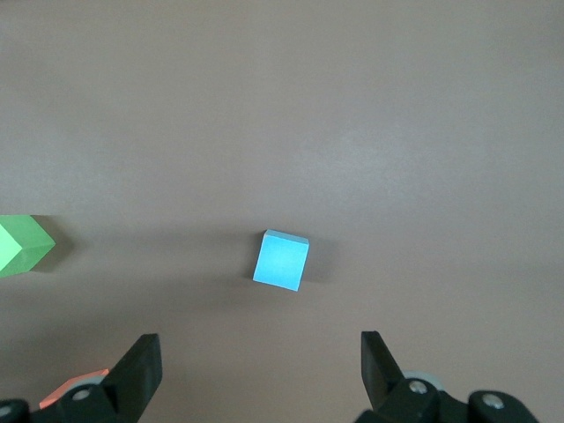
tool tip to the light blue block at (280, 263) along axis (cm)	26.1
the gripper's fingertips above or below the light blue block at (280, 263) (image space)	below
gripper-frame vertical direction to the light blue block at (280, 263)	down
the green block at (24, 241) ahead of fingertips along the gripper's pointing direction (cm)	29.2
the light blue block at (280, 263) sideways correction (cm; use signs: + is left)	-0.9
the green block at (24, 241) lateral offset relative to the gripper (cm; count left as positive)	33.4
